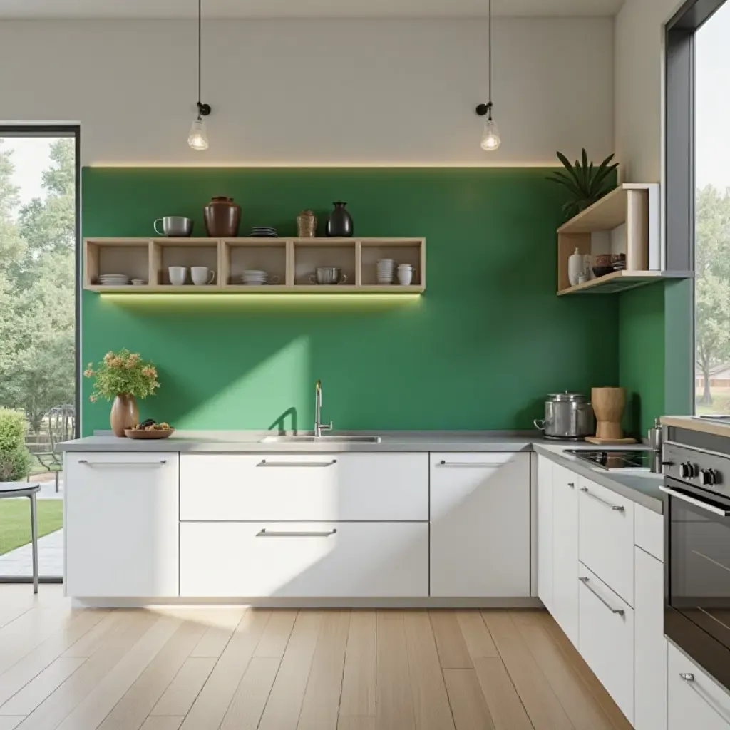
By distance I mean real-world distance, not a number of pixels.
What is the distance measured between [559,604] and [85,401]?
272cm

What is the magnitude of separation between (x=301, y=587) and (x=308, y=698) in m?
0.99

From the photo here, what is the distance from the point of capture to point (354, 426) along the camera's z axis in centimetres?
422

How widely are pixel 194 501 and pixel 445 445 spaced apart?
1.26 meters

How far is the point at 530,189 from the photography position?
4207mm

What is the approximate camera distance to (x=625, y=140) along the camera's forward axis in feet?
13.0

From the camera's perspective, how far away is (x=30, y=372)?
433 cm

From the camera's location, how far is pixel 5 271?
432 centimetres

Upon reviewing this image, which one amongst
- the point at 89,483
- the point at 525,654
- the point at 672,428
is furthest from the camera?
the point at 89,483

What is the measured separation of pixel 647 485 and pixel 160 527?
237cm

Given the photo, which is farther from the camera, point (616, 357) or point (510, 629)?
point (616, 357)

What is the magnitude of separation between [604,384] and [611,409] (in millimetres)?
417

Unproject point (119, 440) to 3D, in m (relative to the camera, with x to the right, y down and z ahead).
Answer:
(-1.27, 0.39, 3.92)

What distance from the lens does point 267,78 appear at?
13.9 ft

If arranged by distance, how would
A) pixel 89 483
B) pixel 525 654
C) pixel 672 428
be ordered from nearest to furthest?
pixel 672 428
pixel 525 654
pixel 89 483

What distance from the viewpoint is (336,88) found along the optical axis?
421 cm

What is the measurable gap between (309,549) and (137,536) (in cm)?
85

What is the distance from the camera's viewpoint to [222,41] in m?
4.22

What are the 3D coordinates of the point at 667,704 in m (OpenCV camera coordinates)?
(0.81, 0.91, 2.03)

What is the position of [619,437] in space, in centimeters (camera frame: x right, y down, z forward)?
(127, 36, 378)

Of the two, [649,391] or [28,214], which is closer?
[649,391]

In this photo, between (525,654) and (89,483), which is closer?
(525,654)

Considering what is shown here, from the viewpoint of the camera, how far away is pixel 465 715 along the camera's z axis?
8.56 feet
